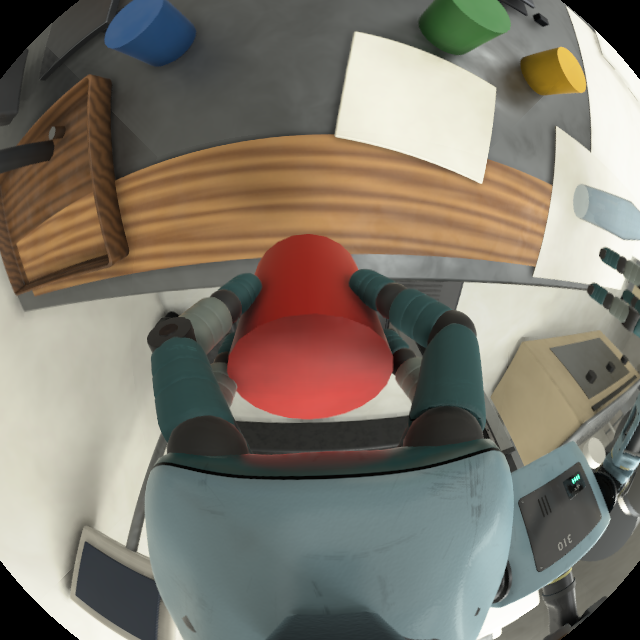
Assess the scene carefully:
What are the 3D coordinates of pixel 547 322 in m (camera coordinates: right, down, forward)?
(1.828, 0.020, 1.327)

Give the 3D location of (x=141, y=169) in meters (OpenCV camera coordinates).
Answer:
(-0.237, -0.199, 0.213)

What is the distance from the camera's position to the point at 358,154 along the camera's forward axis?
228 mm

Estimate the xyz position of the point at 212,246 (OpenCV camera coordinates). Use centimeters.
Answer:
(-14.1, -9.7, 28.5)

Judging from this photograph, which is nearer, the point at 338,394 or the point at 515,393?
the point at 338,394

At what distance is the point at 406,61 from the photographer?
15.0cm

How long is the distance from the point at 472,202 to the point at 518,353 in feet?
5.789

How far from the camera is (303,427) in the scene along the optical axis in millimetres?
1767

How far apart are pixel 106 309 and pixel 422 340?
1.156 meters

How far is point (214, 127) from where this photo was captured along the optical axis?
20.3cm

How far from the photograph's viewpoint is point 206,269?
309 mm

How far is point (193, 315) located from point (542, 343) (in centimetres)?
215.0

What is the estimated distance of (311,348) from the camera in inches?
3.88

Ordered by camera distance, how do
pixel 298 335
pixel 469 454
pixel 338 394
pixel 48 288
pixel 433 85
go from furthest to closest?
pixel 48 288 → pixel 433 85 → pixel 338 394 → pixel 298 335 → pixel 469 454

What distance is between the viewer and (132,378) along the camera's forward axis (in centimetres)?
89.0

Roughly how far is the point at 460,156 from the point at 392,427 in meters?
1.887

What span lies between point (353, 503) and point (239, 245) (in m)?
0.307

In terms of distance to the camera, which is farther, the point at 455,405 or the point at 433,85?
the point at 433,85

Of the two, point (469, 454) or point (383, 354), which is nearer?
point (469, 454)

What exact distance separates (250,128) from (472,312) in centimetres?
146.4

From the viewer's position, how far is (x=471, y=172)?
0.733 ft

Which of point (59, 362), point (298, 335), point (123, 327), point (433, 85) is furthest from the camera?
point (123, 327)

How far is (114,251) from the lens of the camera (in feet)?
0.796
